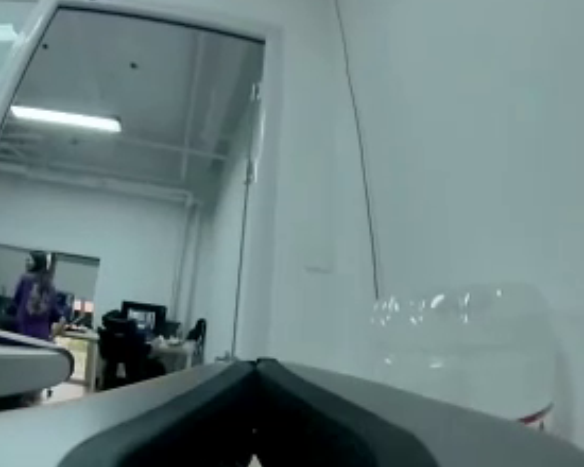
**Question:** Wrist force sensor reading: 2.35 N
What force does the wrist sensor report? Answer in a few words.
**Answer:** 2.35 N

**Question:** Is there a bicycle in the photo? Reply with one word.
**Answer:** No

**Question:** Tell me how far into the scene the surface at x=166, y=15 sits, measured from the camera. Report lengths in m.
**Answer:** 1.048

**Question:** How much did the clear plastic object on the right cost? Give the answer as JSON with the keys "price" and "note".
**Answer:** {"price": null, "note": "The photo can't show what the object cost."}

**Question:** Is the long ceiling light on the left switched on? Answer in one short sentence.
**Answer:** Yes, the ceiling light is glowing.

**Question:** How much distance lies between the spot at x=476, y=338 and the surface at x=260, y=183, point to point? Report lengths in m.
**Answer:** 0.802

